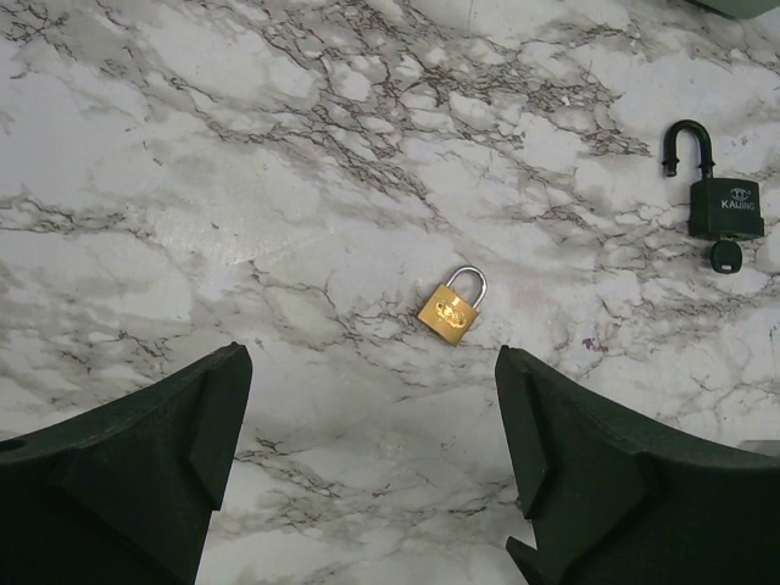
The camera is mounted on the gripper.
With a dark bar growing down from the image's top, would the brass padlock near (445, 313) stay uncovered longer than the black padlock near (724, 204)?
yes
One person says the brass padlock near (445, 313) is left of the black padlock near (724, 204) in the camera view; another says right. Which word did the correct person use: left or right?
left
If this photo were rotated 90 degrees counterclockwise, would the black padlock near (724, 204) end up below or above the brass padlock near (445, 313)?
above
